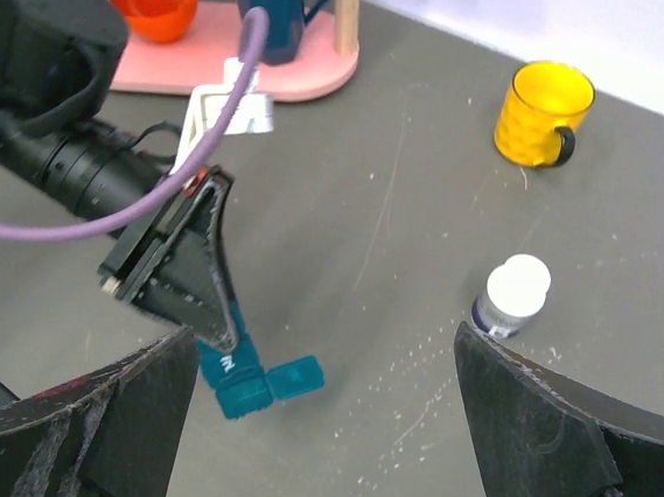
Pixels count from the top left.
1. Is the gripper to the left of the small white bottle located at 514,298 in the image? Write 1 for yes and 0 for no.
1
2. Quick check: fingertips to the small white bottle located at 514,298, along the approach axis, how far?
Around 14.8 cm.
